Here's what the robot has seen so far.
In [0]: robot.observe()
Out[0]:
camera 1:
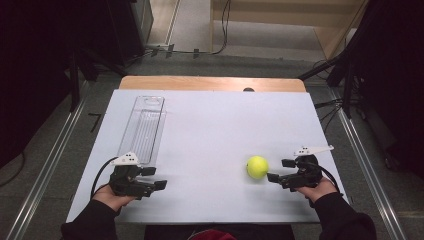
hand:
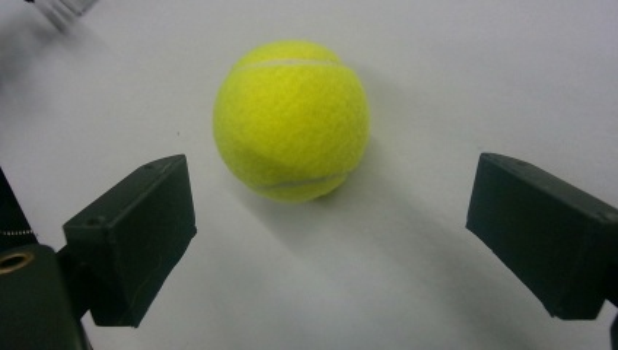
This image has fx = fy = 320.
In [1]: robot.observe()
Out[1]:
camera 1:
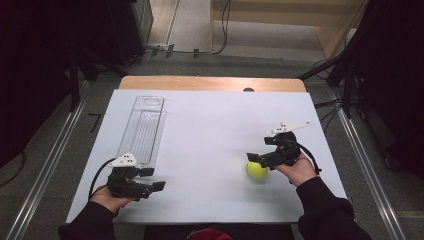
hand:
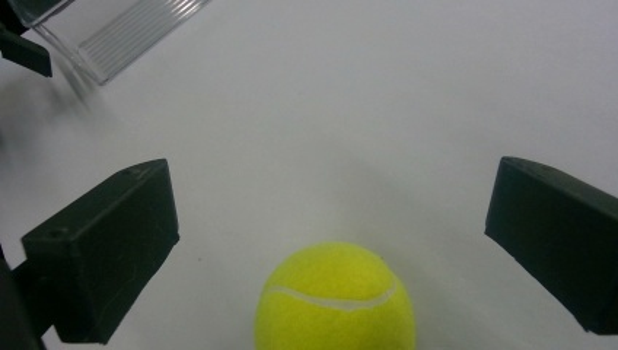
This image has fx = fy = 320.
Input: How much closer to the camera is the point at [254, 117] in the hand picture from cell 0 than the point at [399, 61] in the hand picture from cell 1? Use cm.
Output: 12.6 centimetres
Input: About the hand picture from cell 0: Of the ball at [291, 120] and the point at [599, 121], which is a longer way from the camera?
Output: the point at [599, 121]
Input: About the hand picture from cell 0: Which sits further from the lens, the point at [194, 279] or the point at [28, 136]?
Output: the point at [28, 136]
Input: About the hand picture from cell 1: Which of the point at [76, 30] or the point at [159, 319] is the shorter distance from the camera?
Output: the point at [159, 319]
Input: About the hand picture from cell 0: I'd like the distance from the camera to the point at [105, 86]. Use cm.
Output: 25.7 centimetres
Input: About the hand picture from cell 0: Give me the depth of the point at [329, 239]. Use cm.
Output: 14.3 centimetres
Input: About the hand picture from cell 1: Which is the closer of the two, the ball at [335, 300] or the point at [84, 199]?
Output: the point at [84, 199]
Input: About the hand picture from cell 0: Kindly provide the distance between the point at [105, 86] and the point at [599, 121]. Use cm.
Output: 31.6 centimetres
